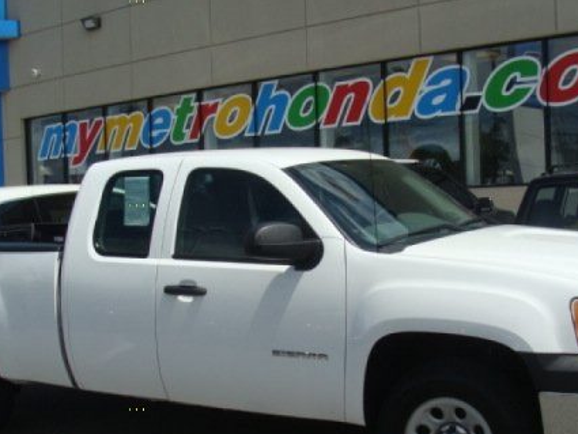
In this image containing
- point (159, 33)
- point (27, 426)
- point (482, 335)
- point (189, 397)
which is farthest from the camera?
point (159, 33)

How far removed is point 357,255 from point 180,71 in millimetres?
16781

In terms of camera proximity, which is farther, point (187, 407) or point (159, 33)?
point (159, 33)

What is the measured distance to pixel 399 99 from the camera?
1796 cm

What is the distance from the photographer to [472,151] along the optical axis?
17163 millimetres

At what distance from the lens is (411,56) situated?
1766 centimetres

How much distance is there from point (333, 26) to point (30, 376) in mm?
13370

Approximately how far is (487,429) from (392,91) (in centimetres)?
1378

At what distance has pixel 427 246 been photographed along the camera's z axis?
16.7 ft

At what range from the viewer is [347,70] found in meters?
18.6

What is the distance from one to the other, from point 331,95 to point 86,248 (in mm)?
13294

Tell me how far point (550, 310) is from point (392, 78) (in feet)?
45.4

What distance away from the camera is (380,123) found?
18258mm

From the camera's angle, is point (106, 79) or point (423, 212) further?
point (106, 79)

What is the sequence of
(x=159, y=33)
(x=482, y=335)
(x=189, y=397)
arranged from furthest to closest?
(x=159, y=33)
(x=189, y=397)
(x=482, y=335)

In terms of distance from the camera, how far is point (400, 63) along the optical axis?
17.9 m

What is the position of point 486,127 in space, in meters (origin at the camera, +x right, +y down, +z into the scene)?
(3.44, -1.56, 16.93)

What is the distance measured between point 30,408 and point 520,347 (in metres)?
4.62

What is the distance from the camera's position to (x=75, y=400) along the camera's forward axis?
799 centimetres

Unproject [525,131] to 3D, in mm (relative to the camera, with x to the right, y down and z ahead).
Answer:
(4022, -1454, 16501)

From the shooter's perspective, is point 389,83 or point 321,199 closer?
point 321,199

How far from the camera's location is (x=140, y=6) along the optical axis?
22.0 m

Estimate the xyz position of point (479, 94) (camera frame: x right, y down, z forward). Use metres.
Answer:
(3.32, -2.13, 16.97)
